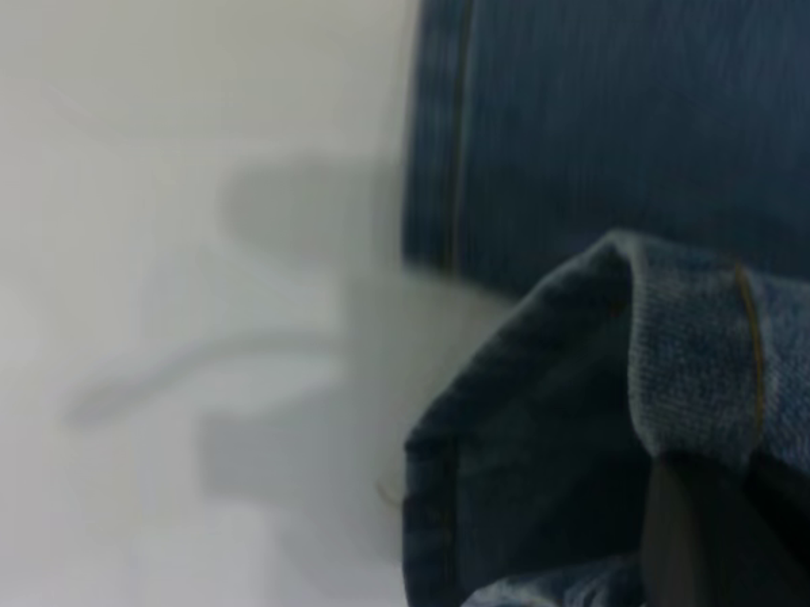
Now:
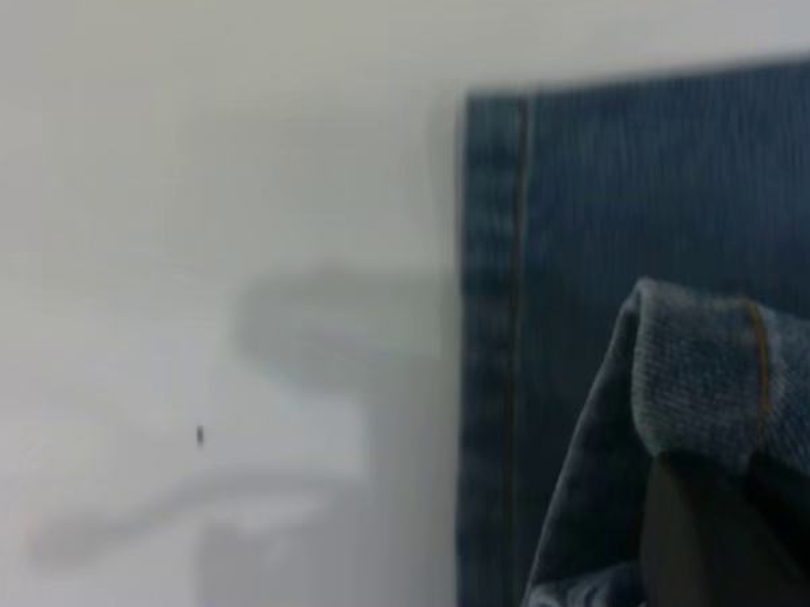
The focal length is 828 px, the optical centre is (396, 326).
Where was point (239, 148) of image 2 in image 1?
out of view
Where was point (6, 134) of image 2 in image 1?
out of view
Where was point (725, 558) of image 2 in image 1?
on the gripper
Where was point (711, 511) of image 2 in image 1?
on the gripper
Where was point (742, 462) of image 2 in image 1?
on the gripper
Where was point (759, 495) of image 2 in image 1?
on the gripper
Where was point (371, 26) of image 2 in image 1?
out of view
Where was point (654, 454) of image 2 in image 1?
on the gripper
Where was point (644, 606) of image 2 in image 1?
on the gripper
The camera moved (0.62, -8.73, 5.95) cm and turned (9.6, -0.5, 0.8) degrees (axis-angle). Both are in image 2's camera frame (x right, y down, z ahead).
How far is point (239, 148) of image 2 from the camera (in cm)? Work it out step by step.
In image 1: out of view, so can't triangulate
Depth ≈ 20.9 cm
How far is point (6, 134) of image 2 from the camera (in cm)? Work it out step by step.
In image 1: out of view, so can't triangulate
Depth ≈ 21.2 cm
